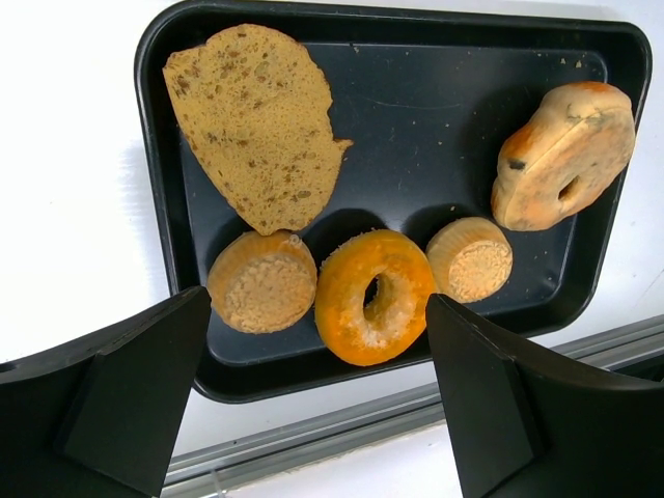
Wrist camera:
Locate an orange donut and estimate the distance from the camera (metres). (374, 296), 0.299 meters
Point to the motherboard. The camera can't see the motherboard from here.
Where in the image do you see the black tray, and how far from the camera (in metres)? (414, 134), 0.273 meters
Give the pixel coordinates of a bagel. (564, 156)
